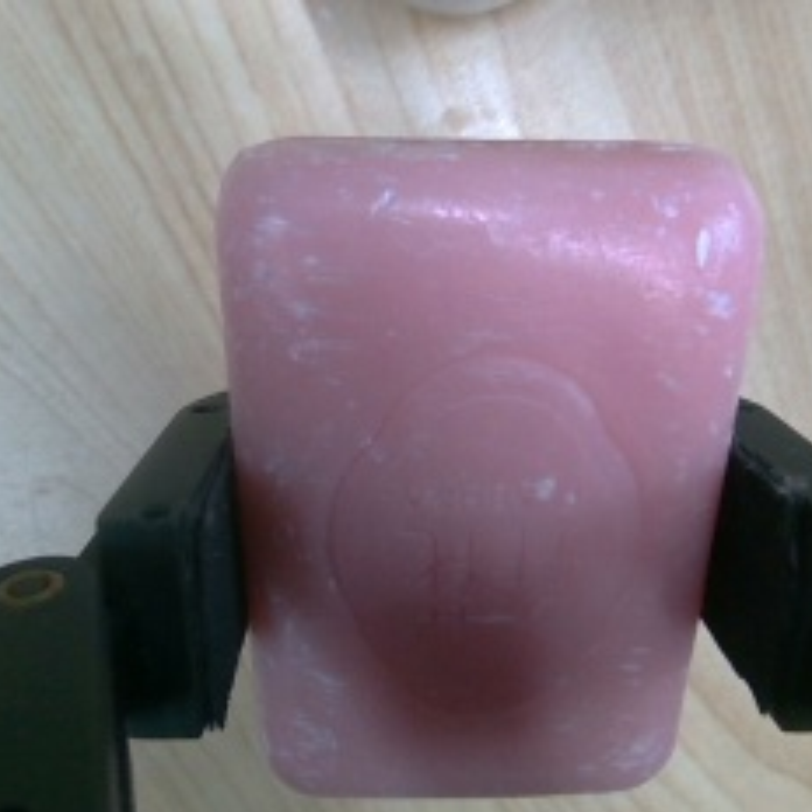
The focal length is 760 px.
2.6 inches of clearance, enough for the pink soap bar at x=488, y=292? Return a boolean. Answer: True
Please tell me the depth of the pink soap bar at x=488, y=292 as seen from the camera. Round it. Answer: 6 centimeters
